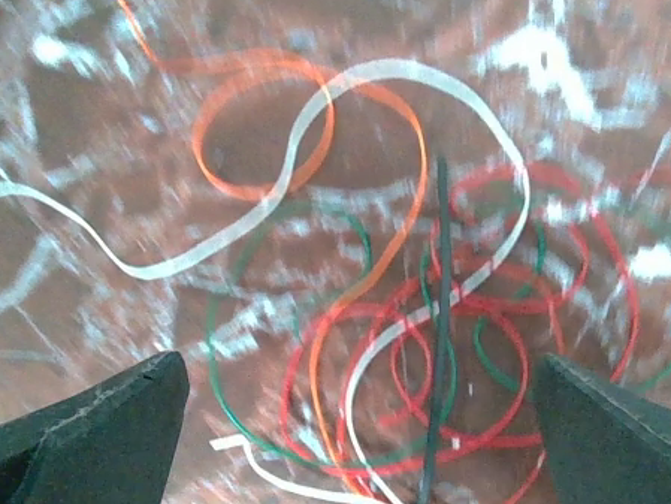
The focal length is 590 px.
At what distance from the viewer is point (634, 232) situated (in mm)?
270

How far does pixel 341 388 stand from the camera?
0.271 m

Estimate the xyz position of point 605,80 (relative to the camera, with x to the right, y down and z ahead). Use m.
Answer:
(0.141, -0.089, 0.303)

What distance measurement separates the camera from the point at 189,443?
27.7cm

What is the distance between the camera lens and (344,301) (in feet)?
0.943

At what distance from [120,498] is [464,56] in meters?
0.290

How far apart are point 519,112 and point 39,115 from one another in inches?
11.32

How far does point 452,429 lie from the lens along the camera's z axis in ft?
0.831

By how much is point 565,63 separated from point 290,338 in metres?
0.204

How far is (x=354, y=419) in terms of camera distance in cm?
26.4

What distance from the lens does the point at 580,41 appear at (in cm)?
31.5

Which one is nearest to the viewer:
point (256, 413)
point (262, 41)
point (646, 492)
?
point (646, 492)

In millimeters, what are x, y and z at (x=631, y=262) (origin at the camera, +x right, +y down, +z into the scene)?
(137, 5, 265)

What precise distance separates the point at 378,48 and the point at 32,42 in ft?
0.764

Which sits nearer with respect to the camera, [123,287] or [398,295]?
[398,295]

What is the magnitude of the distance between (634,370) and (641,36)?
0.179 metres

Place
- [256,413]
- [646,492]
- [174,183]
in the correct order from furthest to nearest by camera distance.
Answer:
[174,183] → [256,413] → [646,492]

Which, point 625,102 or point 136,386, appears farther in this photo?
point 625,102

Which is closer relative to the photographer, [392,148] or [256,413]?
[256,413]

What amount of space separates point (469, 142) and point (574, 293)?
3.74 inches

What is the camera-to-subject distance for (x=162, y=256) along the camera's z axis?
31.9 centimetres

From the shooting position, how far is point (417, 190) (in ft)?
0.988

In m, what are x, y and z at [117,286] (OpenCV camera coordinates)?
(-0.116, 0.019, 0.318)
